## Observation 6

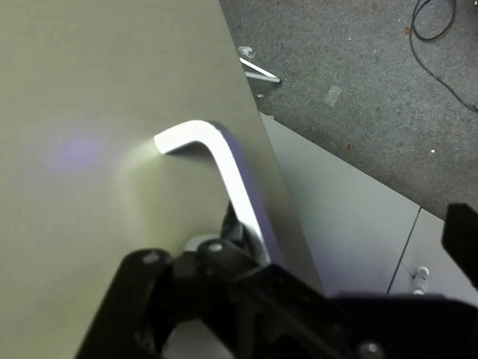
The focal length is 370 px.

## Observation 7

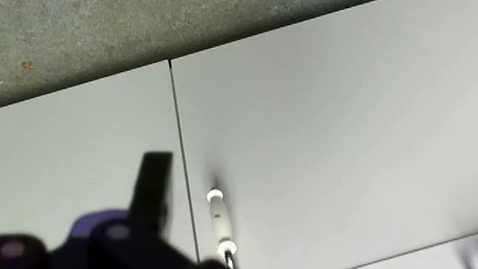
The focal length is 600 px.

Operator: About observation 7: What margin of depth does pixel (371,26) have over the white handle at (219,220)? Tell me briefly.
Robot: Approximately 0.397 meters.
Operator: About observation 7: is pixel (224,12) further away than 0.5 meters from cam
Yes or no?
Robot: yes
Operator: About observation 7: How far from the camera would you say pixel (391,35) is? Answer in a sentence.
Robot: Its depth is about 1.021 meters.
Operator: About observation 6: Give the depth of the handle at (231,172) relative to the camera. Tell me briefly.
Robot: Roughly 0.148 meters.
